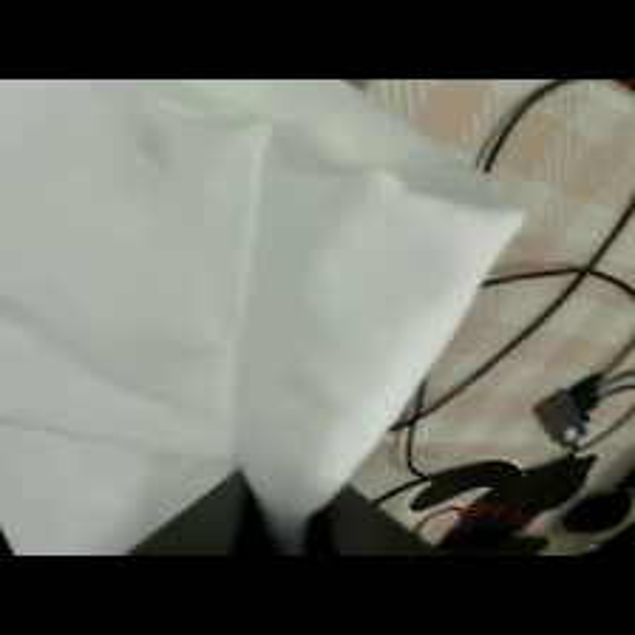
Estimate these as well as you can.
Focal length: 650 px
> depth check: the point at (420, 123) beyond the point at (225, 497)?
yes
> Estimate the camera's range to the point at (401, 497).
The camera is 662 mm from the point at (401, 497).
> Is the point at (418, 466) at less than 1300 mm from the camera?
yes
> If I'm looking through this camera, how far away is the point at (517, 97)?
Somewhere near 400 mm.
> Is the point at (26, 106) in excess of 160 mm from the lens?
yes
